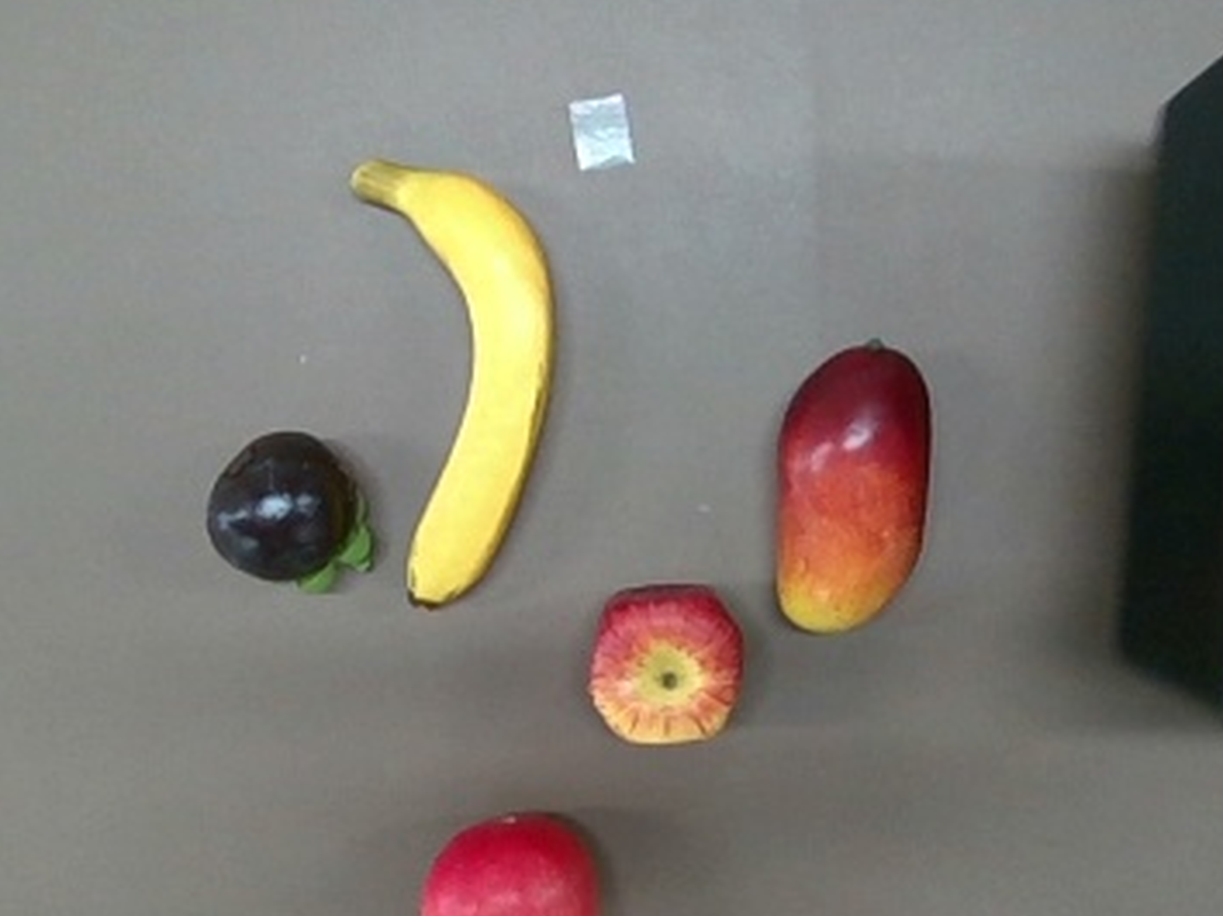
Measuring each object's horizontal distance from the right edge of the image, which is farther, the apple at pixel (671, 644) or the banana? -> the banana
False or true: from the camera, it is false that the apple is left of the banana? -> true
